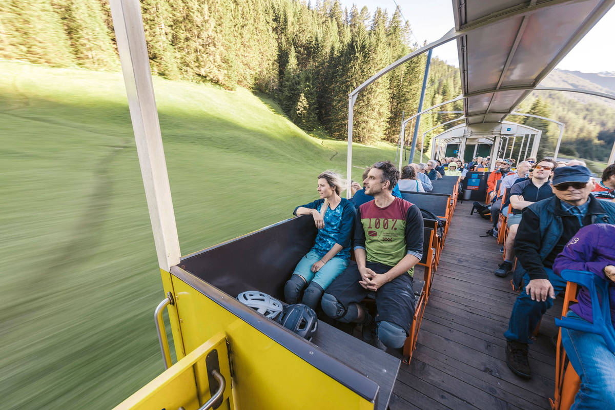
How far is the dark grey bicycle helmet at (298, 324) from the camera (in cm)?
127.2
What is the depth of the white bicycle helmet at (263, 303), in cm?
138.6
